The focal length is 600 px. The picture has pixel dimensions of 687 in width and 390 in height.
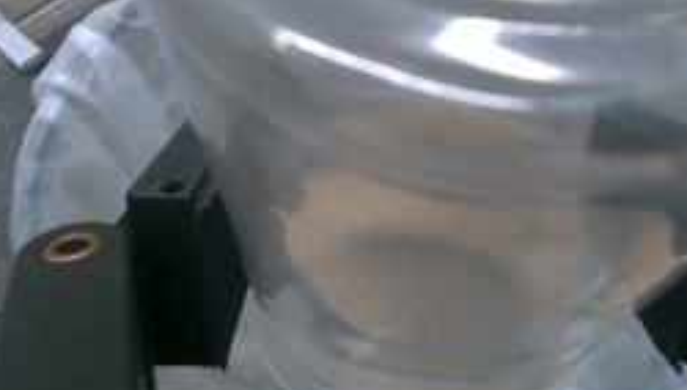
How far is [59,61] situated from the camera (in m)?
0.220

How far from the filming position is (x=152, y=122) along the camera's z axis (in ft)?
0.799

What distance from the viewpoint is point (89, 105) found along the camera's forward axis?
0.718 feet

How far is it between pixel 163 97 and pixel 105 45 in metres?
0.035

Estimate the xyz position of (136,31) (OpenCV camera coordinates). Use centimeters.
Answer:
(-8.1, -6.5, 23.7)

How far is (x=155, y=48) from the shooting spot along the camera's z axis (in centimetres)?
24.9

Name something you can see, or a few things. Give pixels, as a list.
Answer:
- clear plastic cup [468, 92]

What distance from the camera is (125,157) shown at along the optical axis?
23.2 centimetres

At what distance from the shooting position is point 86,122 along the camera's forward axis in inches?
8.58

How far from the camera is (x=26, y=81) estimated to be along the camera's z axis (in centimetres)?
148.9

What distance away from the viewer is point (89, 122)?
8.60 inches

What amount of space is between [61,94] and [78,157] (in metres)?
0.024

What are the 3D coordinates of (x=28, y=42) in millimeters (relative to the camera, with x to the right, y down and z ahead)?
(-779, -381, 1514)
